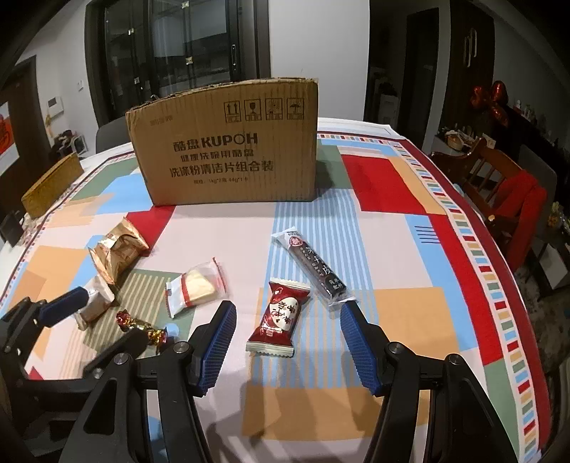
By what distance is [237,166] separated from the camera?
0.24m

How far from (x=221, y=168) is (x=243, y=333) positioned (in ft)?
0.60

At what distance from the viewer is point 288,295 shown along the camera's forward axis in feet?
0.55

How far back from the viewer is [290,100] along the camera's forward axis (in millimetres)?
181

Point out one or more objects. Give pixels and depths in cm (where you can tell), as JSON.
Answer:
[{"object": "dark bar", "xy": [312, 265], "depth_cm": 19.0}, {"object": "woven box", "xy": [52, 185]}, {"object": "cardboard box", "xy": [228, 153], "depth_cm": 22.4}, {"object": "red-draped chair", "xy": [513, 199]}, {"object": "red sachet", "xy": [280, 317], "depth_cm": 15.4}]

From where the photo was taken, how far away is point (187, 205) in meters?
0.28

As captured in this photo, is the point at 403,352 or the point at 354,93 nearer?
the point at 403,352

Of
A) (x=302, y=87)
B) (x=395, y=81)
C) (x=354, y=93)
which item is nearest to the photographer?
(x=302, y=87)

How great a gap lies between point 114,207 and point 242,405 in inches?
14.91

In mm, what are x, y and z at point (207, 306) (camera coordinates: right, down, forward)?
(-71, 54, 180)

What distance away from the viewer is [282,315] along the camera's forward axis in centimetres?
15.5

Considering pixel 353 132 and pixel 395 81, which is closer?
pixel 353 132

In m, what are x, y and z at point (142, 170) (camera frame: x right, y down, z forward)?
(-0.196, -0.100, 0.236)

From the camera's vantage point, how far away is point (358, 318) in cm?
9.7

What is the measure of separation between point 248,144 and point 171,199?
140 millimetres

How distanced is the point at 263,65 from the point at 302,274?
1386 millimetres

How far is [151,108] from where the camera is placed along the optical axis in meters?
0.18

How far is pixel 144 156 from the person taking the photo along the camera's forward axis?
0.22m
